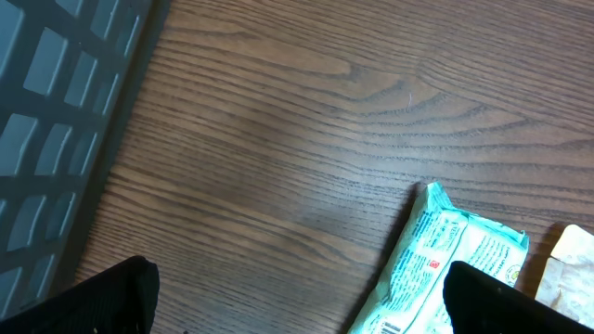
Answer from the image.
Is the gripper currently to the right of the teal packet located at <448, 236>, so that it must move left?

No

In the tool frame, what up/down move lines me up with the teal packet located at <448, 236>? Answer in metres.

Down 0.045 metres.

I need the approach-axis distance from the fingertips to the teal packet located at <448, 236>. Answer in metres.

About 0.074 metres.

